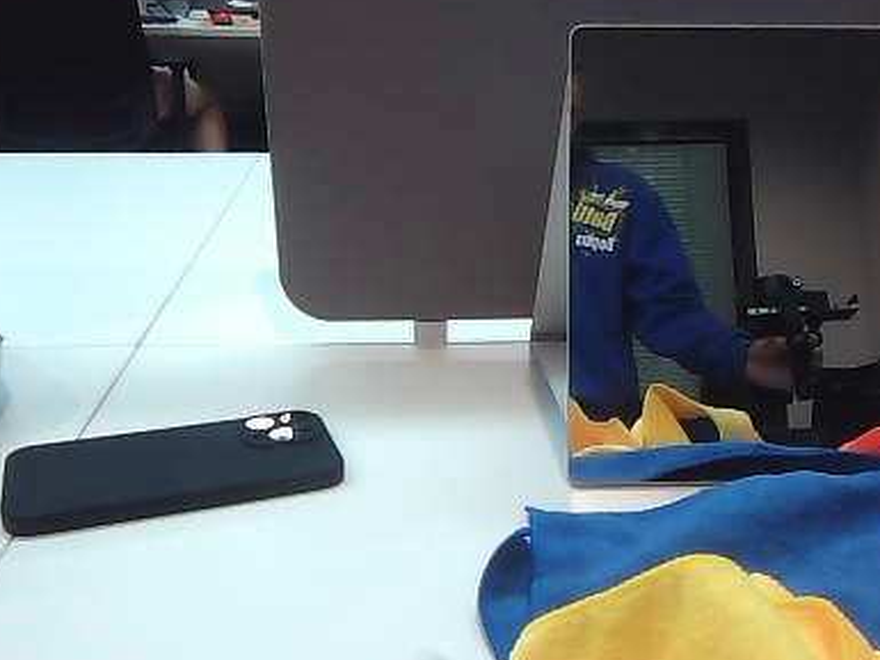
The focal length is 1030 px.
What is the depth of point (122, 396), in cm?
63.0
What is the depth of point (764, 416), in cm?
55.8
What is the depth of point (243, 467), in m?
0.53
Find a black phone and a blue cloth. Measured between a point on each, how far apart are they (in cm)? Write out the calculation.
Black phone: pixel (138, 476), depth ≈ 51.4 cm
Blue cloth: pixel (828, 533), depth ≈ 47.4 cm
Difference across the image ≈ 32.9 cm
Depth difference = 51.4 - 47.4 = 4.0 cm
Total distance = √(difference across the image² + depth difference²) = √(32.9² + 4.0²) = 33.1 cm
